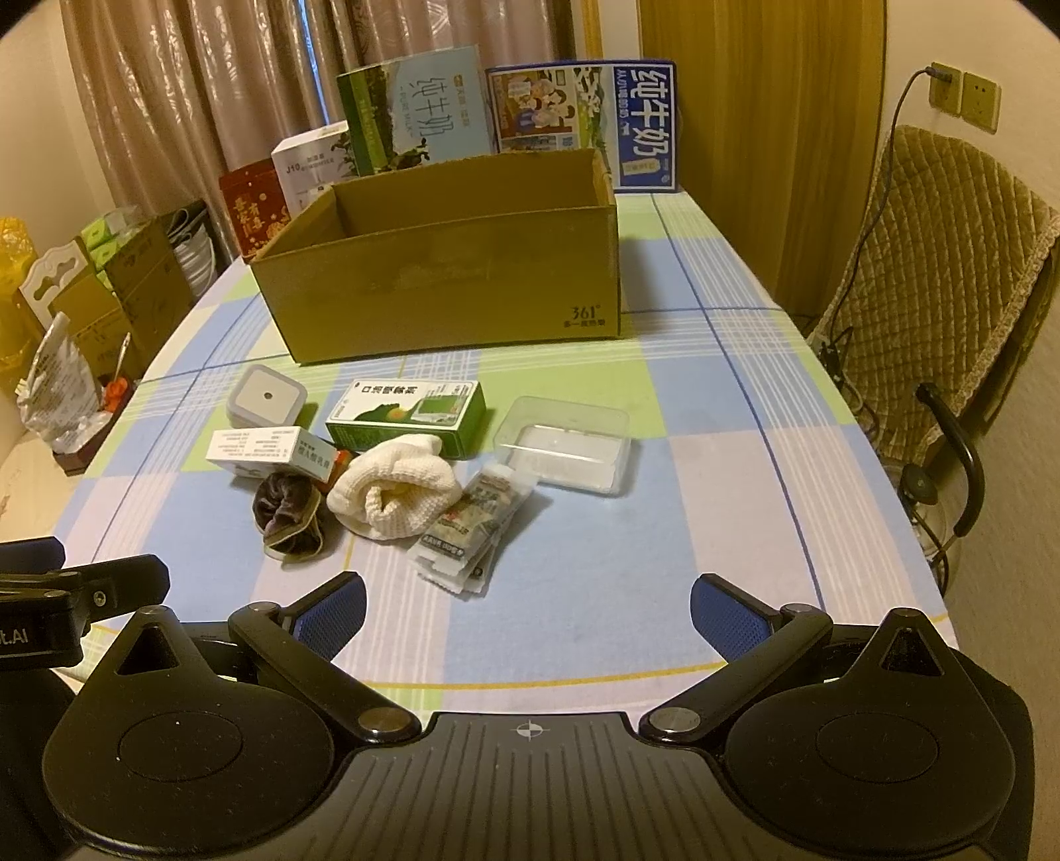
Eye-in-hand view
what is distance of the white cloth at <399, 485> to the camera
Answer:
298mm
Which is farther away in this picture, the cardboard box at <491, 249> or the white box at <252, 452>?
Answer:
the cardboard box
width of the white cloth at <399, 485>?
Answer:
61mm
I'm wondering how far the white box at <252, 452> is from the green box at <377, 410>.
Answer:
101mm
